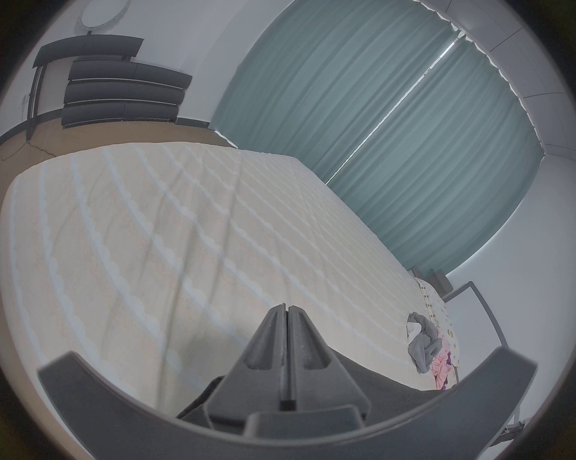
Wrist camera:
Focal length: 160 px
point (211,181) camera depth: 0.362 m
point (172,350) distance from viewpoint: 0.121 m
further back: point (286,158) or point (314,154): point (314,154)
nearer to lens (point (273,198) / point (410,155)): point (273,198)
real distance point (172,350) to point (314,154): 1.642 m
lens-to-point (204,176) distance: 0.360 m
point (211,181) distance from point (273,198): 0.201 m
